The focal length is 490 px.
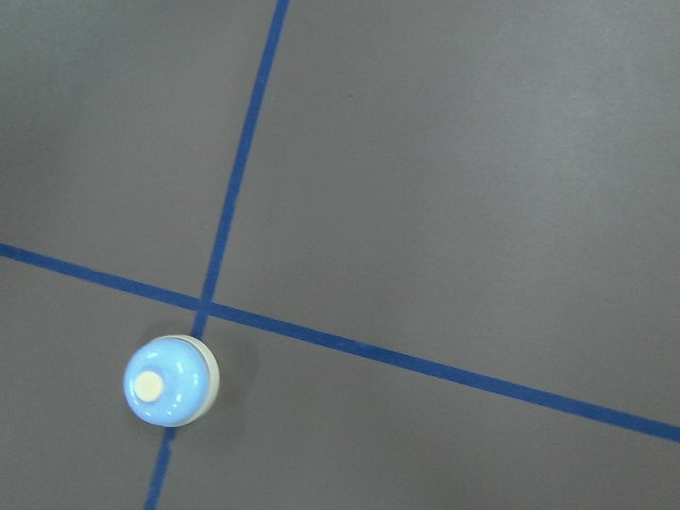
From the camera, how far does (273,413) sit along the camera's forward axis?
0.355 metres

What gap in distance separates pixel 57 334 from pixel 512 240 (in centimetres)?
35.5

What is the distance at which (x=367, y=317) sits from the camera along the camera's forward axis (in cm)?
35.6

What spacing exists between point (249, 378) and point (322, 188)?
0.152 meters

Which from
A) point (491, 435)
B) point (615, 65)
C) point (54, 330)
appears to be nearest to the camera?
point (491, 435)

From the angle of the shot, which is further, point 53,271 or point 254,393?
point 53,271

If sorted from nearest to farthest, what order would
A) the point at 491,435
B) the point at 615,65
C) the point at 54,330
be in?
the point at 491,435, the point at 615,65, the point at 54,330

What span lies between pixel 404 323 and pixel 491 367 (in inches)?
2.63

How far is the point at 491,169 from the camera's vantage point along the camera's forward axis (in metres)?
0.359

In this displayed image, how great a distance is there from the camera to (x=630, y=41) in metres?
0.359

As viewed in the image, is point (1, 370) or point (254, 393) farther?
point (1, 370)

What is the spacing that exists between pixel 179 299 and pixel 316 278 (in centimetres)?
10.8

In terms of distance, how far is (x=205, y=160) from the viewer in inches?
15.29

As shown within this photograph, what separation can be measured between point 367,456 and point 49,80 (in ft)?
1.318

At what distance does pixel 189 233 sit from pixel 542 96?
0.286 metres

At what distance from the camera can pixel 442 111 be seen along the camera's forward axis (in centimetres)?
36.9

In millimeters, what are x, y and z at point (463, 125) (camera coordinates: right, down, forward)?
(92, -95, 366)

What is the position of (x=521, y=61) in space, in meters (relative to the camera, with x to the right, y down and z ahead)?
(0.136, -0.144, 0.367)

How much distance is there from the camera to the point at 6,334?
1.285ft

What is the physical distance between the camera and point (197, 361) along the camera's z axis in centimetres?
34.4

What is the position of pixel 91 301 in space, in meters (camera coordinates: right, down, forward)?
(-0.196, 0.038, 0.386)

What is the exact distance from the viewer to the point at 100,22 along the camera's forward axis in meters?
0.419

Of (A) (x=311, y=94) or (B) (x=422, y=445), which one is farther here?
(A) (x=311, y=94)
